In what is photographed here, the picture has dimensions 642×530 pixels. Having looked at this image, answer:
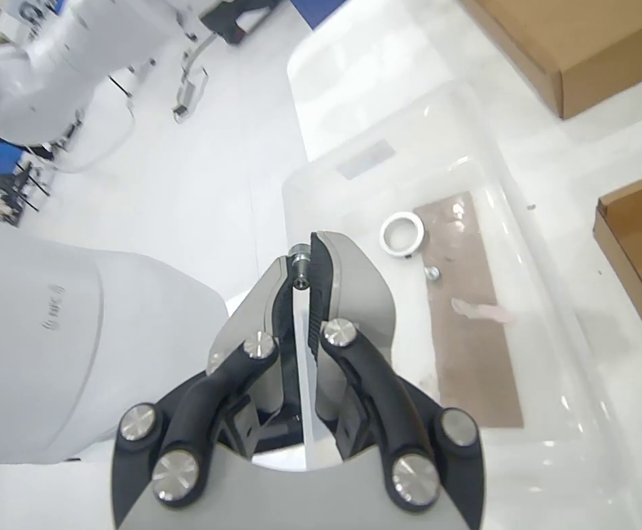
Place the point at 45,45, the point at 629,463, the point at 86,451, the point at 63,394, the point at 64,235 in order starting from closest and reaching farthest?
the point at 629,463
the point at 63,394
the point at 86,451
the point at 45,45
the point at 64,235

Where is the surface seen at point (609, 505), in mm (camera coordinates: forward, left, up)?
(228, -201, -168)

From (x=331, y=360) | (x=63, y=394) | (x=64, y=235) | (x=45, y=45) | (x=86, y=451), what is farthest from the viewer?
(x=64, y=235)

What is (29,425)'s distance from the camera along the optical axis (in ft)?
0.784

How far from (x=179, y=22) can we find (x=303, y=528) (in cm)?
48.0

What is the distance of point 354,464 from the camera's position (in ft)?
0.208

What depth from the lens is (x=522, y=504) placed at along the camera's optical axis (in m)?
0.254

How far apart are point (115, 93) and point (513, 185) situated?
426.2cm

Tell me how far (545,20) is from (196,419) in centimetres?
47.8

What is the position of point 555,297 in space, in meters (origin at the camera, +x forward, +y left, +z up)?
(0.281, -0.194, -0.027)

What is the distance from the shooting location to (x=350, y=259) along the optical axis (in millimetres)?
112

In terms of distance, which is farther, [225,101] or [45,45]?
[225,101]

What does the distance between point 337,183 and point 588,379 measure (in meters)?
0.279

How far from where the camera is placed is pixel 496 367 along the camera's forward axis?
0.289 m

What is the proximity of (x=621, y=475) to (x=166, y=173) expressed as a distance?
249.9 cm

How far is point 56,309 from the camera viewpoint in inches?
9.98

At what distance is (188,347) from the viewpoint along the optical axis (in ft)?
1.190

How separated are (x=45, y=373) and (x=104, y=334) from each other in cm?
5.5

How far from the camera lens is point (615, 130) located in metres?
0.286

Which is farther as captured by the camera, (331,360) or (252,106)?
(252,106)

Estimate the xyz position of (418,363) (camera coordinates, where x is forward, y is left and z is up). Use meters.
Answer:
(0.323, -0.097, -0.094)

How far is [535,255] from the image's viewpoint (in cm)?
29.6

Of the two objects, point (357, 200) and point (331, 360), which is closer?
point (331, 360)
